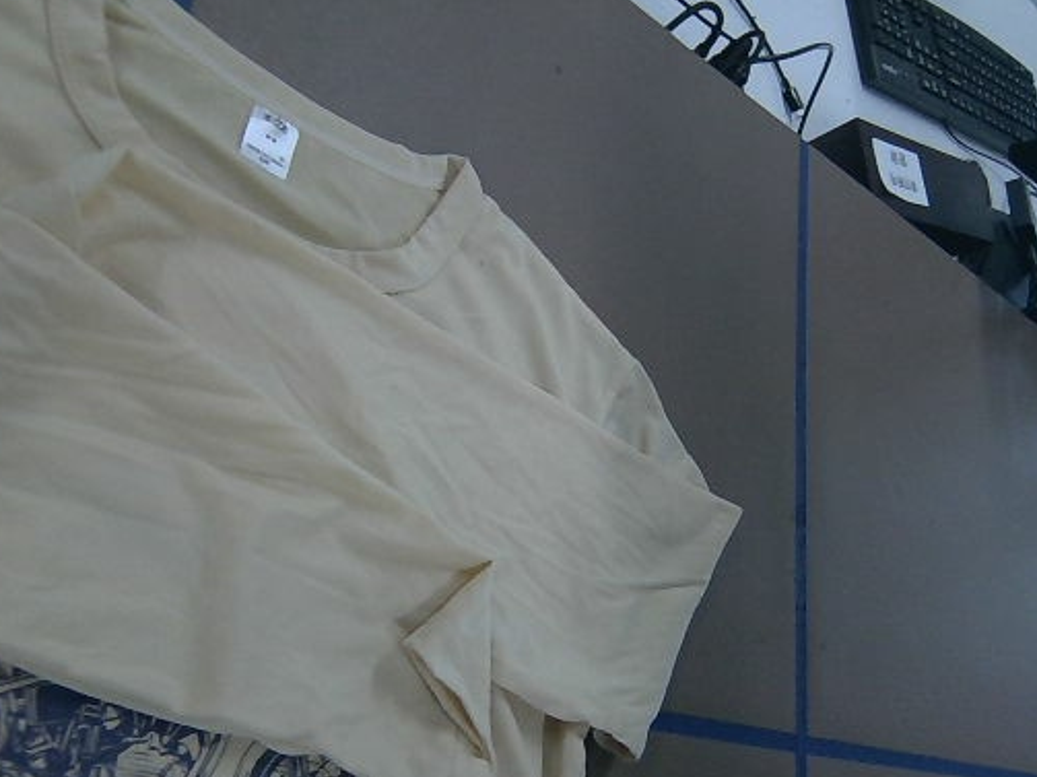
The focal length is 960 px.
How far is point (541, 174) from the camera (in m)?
0.48
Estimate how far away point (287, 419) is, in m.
0.36
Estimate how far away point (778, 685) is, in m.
0.52
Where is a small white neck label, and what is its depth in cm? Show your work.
Location: (269, 145)
Opposite edges: (244, 130), (292, 152)
Apparent size = sqrt((292 - 244)^2 + (152 - 130)^2) = 53 px
Actual size: about 2.0 cm
Distance from the camera = focal length * actual size / apparent size = 960 * 2.0 / 53 = 36.2 cm
